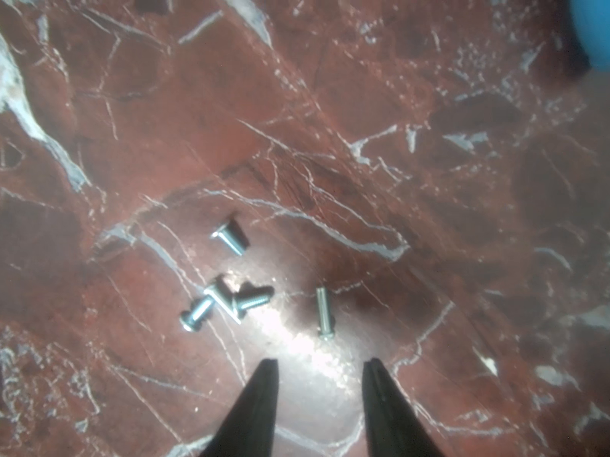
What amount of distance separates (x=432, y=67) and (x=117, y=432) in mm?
225

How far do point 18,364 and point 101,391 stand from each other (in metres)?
0.05

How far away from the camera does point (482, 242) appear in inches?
4.17

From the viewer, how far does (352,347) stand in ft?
0.40

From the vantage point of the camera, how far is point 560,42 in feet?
0.30

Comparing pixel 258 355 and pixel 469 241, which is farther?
pixel 258 355

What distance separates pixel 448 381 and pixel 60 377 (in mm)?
197

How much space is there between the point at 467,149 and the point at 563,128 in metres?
0.04

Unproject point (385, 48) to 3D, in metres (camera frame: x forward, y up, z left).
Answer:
(0.100, 0.067, -0.032)

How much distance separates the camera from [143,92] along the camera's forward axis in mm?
115

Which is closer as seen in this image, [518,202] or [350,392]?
[518,202]

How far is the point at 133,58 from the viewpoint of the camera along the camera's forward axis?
4.45 inches

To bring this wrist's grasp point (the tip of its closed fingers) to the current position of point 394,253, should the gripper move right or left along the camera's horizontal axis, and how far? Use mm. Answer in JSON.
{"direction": "right", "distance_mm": 33}

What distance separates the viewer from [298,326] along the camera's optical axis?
0.12 m

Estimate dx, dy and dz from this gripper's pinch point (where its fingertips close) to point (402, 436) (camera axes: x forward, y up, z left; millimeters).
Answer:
(-35, 4, -17)

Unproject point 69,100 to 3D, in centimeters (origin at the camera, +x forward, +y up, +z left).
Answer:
(12.0, 5.3, 10.4)

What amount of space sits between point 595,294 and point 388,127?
0.366 feet

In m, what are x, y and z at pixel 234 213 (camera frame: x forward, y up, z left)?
(0.118, 0.006, 0.031)

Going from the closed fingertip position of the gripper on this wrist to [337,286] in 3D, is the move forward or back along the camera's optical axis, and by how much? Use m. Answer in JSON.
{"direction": "forward", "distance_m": 0.021}

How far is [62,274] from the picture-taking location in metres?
0.13

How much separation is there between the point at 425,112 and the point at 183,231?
4.56 inches

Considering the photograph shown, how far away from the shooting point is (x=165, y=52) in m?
0.11

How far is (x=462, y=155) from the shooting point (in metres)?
0.10

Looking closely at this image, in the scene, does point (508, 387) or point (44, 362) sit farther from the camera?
point (44, 362)

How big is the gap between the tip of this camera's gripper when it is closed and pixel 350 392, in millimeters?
41
